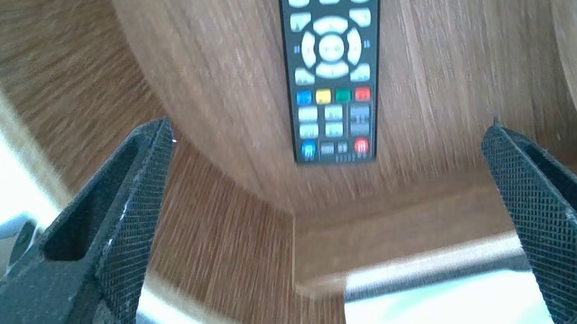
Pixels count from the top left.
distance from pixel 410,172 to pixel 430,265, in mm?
58
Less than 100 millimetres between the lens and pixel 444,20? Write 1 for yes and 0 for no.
0
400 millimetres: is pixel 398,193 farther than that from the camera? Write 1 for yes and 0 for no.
0
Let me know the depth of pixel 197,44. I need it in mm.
220
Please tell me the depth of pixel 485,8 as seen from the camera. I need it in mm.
210
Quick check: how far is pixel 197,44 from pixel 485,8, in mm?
153
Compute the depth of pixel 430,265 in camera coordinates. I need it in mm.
229
